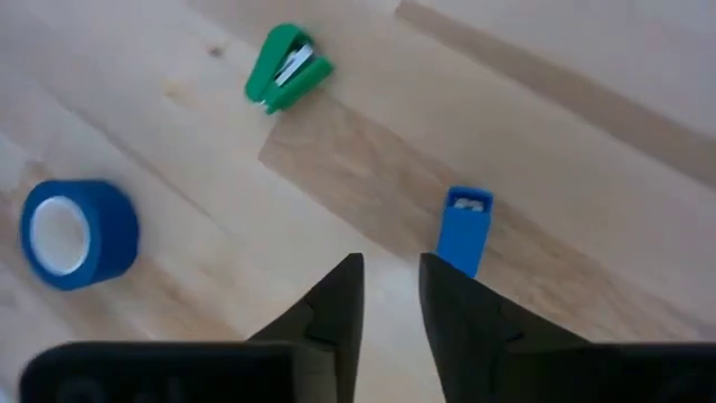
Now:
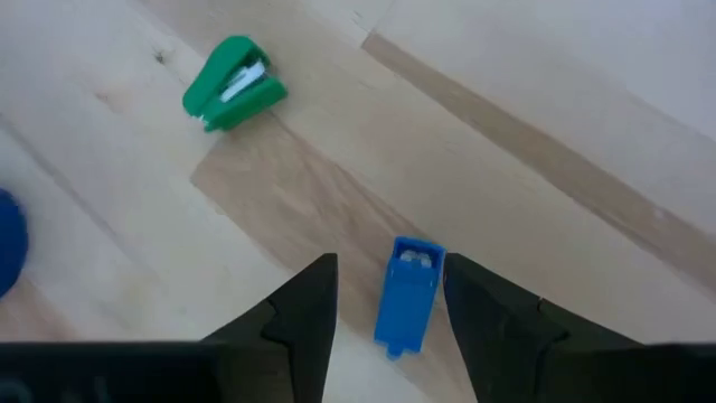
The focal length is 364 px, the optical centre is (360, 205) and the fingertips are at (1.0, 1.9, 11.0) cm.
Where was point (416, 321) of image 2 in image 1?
[471, 257]
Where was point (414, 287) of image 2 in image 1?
[468, 229]
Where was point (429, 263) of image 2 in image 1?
[481, 208]
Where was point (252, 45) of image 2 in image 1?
[297, 31]
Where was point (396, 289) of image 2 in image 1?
[451, 233]
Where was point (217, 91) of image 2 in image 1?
[273, 77]
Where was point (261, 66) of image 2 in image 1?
[308, 49]
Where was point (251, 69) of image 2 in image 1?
[299, 53]
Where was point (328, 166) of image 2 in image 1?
[377, 131]
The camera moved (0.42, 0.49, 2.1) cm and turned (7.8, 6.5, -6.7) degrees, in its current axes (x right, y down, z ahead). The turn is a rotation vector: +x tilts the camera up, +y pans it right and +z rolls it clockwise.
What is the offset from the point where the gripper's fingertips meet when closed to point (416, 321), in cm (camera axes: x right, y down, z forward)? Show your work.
Same point in image 1: (471, 257)
Lens distortion: small
Corrected for the turn = (471, 257) rotated by (-7.8, -6.5, 6.7) degrees = (420, 317)
Parallax in x = 420 - 416 = 4 px, too small to triangulate
Depth by eye ≈ 11.9 cm
Right of the camera = (x - centre x) × depth / focal length = (416 - 360) × 11.9 / 364 = 1.8 cm
Down from the camera = (y - centre y) × depth / focal length = (321 - 205) × 11.9 / 364 = 3.8 cm
Offset = (right, down, depth) - fingertips = (1.8, 3.8, 11.9) - (1.0, 1.9, 11.0) = (0.8, 1.9, 0.9) cm
Between the fingers? no
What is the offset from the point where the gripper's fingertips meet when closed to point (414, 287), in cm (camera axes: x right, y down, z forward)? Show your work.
Same point in image 1: (468, 229)
Lens distortion: small
Corrected for the turn = (468, 229) rotated by (-7.8, -6.5, 6.7) degrees = (420, 288)
Parallax in x = 420 - 414 = 6 px, too small to triangulate
Depth by eye ≈ 11.6 cm
Right of the camera = (x - centre x) × depth / focal length = (414 - 360) × 11.6 / 364 = 1.7 cm
Down from the camera = (y - centre y) × depth / focal length = (287 - 205) × 11.6 / 364 = 2.6 cm
Offset = (right, down, depth) - fingertips = (1.7, 2.6, 11.6) - (1.0, 1.9, 11.0) = (0.7, 0.7, 0.6) cm
Between the fingers? yes
